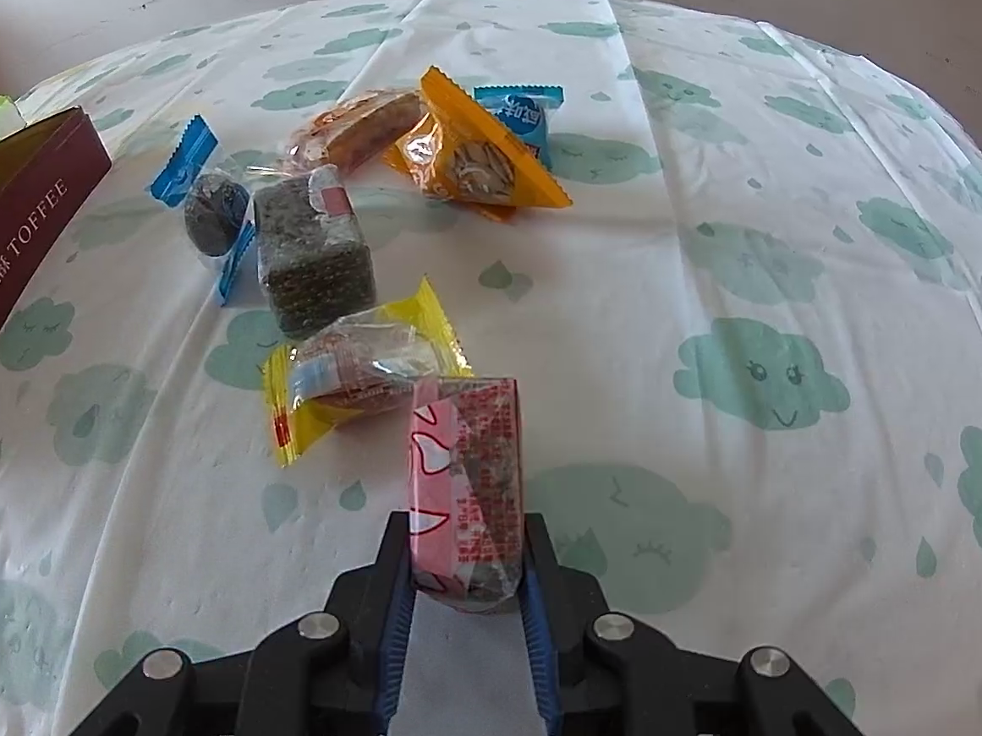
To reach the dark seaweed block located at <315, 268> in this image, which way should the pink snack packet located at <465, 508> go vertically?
up

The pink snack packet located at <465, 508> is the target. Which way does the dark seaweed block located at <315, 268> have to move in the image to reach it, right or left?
right

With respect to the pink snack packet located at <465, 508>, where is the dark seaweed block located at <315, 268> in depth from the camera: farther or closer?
farther

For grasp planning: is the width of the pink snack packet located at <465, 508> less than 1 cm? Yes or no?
no

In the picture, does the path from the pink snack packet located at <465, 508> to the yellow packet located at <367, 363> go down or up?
up

